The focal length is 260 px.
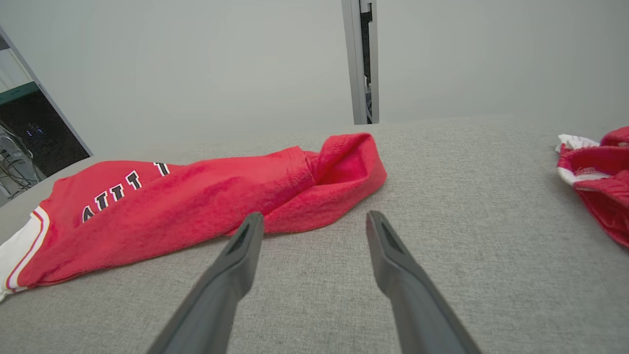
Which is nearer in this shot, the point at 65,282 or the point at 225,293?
the point at 225,293

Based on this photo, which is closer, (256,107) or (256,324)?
(256,324)

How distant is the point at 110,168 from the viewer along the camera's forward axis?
0.883ft

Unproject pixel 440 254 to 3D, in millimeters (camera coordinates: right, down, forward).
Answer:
(85, 52, 172)

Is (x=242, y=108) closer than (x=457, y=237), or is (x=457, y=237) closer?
(x=457, y=237)

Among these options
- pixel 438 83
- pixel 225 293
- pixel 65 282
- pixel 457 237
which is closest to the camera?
pixel 225 293

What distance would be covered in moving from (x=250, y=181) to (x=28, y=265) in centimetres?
22.0

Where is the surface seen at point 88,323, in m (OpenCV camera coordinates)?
(-0.168, 0.109, 0.179)

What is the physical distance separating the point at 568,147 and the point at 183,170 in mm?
358

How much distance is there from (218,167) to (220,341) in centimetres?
19.4

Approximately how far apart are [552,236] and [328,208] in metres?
0.155

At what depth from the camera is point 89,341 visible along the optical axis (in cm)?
16.7

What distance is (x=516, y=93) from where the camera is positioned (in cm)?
51.3

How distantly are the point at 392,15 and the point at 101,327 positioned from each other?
1.942ft

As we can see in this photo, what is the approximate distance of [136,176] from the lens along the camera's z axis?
0.253 metres

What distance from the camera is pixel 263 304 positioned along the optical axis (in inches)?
6.44

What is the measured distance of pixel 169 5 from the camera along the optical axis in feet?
1.733

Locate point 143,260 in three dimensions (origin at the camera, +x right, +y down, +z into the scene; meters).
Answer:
(-0.150, 0.073, 0.217)

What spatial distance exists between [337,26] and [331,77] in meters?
0.104

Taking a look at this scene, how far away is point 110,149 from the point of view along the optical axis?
0.815 meters

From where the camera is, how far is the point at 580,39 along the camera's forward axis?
1.407 feet

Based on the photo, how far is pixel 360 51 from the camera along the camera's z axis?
537 millimetres

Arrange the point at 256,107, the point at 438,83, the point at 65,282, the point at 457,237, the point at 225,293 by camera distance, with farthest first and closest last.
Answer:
the point at 256,107
the point at 438,83
the point at 65,282
the point at 457,237
the point at 225,293
